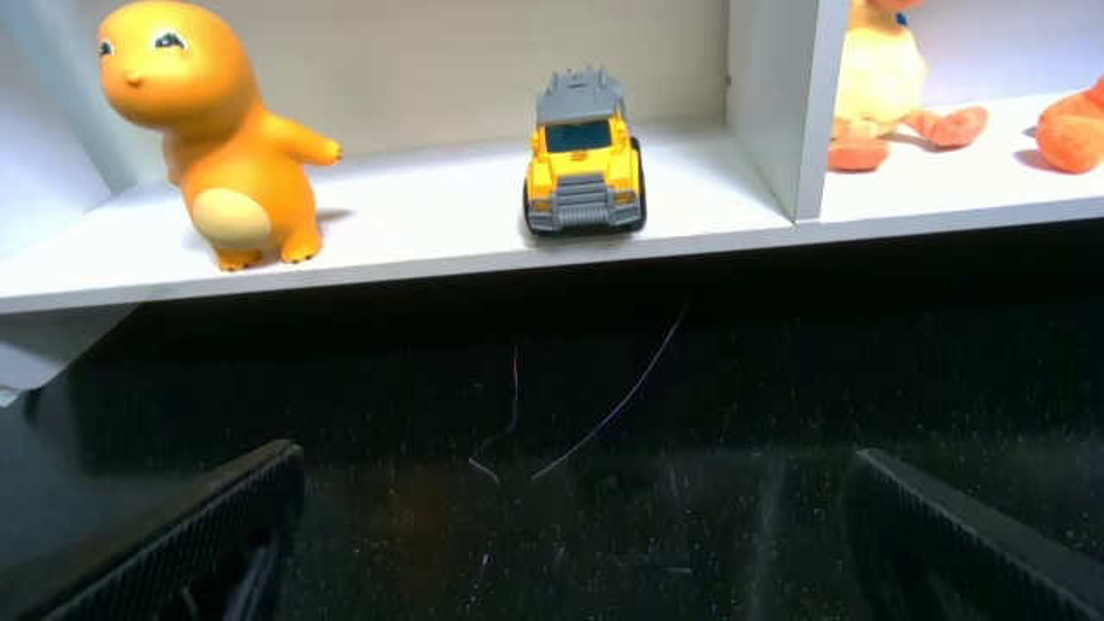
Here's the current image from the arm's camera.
How far into the scene is the soft plush duck located at (1072, 121), counting from the camera?

about 10.4 inches

What width must the gripper clear to close on the yellow truck?

about 2.1 inches

Give an estimate of the distance between the yellow truck located at (583, 180) and the soft plush duck located at (1072, 121).

about 9.2 inches

